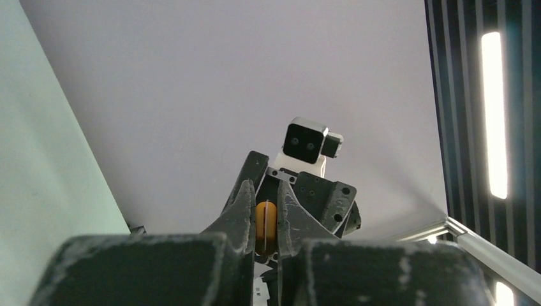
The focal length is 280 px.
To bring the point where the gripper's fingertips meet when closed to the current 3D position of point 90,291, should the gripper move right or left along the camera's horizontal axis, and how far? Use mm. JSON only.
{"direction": "left", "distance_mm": 18}

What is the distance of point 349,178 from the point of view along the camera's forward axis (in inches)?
32.54

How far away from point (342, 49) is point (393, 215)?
539 mm

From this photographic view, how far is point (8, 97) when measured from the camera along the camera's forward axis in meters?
0.473

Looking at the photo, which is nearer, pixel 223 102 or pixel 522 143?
pixel 223 102

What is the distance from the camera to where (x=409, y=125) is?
0.811 m

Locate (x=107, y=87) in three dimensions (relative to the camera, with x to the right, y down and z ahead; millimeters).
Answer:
(-415, -166, 685)

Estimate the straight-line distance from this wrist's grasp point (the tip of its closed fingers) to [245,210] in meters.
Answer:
0.050

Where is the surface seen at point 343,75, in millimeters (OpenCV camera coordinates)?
(195, -214, 750)

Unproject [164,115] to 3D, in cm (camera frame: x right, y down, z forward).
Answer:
(-28.5, -10.2, 71.9)

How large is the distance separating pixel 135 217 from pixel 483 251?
94.8 centimetres

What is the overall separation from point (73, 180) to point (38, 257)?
0.178 m

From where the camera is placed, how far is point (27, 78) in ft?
1.735

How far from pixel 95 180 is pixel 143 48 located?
0.342 meters

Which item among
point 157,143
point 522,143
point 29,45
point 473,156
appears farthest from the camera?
point 473,156

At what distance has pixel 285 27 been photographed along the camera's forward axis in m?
0.701

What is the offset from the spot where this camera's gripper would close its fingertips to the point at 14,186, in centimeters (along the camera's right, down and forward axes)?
(-41.0, 3.5, 28.4)

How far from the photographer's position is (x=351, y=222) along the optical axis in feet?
1.135

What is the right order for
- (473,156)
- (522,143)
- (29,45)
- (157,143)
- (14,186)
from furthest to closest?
(473,156), (522,143), (157,143), (29,45), (14,186)

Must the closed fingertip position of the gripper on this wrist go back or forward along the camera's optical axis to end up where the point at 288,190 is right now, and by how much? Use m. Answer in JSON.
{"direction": "back", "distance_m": 0.024}

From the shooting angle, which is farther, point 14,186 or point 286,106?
point 286,106

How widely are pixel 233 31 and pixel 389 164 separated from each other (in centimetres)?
58.4

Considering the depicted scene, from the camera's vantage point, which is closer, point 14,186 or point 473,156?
point 14,186

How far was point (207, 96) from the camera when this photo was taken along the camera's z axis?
72.1cm

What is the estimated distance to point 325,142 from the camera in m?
0.299

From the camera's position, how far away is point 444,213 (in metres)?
0.898

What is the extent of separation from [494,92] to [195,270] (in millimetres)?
1547
